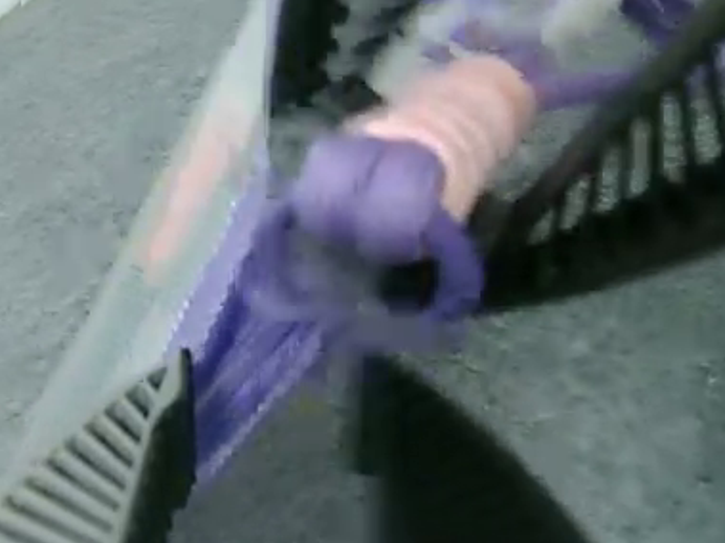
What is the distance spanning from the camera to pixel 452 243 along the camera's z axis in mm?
89

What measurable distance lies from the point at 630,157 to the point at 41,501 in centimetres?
7.2

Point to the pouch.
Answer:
(199,220)

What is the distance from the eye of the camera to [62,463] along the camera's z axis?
0.329 feet

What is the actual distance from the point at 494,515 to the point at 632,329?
0.210m

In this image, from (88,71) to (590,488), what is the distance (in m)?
0.349

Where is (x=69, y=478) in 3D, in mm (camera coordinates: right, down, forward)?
(-34, 24, 98)

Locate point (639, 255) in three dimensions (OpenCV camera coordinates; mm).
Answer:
(28, -2, 92)

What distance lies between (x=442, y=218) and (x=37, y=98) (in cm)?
43.2

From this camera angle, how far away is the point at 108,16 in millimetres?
508

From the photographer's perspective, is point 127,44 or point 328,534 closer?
point 328,534

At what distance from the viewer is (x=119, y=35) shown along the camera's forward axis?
490 millimetres

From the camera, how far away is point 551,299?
99 mm

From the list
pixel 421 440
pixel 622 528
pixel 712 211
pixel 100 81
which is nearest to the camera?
pixel 712 211

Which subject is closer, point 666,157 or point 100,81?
point 666,157

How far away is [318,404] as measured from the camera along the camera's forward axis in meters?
0.299

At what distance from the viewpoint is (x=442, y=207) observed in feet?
0.286

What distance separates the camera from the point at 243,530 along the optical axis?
0.274 meters
